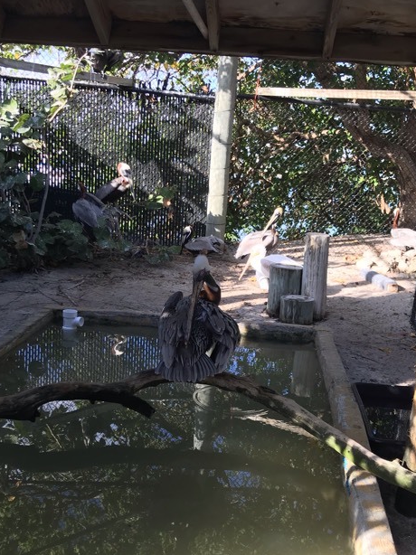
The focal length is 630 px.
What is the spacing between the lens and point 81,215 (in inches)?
336

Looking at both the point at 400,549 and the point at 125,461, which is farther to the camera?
the point at 125,461

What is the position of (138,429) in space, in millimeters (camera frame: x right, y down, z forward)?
(-430, 948, 3881)

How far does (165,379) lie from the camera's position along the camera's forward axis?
3462 millimetres

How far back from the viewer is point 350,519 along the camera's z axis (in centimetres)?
289

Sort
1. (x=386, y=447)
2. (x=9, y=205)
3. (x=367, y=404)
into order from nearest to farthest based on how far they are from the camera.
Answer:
(x=386, y=447), (x=367, y=404), (x=9, y=205)

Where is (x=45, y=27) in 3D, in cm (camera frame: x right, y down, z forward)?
(-94, -144, 373)

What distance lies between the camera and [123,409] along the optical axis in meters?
4.17

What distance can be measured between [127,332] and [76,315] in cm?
50

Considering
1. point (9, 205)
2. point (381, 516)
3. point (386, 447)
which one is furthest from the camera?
point (9, 205)

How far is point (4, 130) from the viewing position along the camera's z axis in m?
7.47

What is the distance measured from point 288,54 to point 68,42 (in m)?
1.28

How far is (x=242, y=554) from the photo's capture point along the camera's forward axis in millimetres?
2675

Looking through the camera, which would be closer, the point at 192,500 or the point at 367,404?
the point at 192,500

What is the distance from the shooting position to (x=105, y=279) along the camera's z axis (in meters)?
7.92

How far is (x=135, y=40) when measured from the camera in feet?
12.3

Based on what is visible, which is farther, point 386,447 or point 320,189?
point 320,189

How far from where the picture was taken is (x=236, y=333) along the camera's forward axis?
3577 mm

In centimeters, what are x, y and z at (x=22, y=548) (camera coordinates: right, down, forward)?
(-79, 116, 263)

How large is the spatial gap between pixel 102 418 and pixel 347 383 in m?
1.67

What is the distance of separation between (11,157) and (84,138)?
1.61 meters

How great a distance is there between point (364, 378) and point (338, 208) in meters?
5.91

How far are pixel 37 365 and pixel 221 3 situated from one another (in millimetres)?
2953
